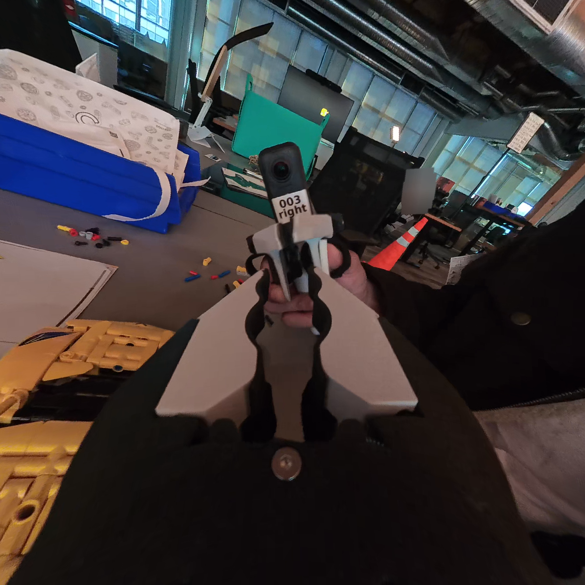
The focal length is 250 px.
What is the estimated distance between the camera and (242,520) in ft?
0.14

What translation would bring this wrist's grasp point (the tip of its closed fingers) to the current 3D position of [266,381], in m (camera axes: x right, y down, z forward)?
(-0.028, 0.110, 0.108)

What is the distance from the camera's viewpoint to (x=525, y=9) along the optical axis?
2341mm

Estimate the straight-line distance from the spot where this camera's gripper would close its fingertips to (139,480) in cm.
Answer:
12.1

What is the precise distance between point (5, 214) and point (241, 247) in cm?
31.4

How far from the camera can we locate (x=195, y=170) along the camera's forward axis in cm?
52.5

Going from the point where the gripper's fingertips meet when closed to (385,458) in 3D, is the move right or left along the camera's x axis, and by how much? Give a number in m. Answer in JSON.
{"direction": "right", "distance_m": 0.019}

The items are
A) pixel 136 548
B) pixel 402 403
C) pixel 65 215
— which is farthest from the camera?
pixel 65 215

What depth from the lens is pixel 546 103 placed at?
153.43 inches

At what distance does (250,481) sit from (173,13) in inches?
299.49

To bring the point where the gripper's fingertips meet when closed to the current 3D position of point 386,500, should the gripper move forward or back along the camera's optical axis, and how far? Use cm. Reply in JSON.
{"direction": "back", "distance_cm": 10.8}

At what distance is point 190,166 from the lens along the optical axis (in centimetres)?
51.8

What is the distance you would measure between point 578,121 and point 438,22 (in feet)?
9.04

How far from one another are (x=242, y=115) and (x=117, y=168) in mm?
1022

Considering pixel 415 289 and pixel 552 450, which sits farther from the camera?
pixel 415 289

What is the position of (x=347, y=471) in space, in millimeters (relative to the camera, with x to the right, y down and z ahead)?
(11, 35, 49)

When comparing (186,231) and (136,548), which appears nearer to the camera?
(136,548)

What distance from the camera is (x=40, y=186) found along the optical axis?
1.123ft

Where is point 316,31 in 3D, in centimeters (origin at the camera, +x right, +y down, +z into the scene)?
(47.6, -526.9, 494.9)

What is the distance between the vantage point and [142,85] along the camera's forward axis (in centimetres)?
498.5

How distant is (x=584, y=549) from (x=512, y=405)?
9.9cm

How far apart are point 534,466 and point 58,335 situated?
40.8 cm

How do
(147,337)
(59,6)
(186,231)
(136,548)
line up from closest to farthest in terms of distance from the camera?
(136,548), (147,337), (186,231), (59,6)

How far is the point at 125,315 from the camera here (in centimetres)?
26.1

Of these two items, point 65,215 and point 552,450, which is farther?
point 65,215

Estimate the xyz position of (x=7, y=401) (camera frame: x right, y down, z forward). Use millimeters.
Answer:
(-155, 59, 133)

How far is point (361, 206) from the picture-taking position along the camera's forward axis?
1173 mm
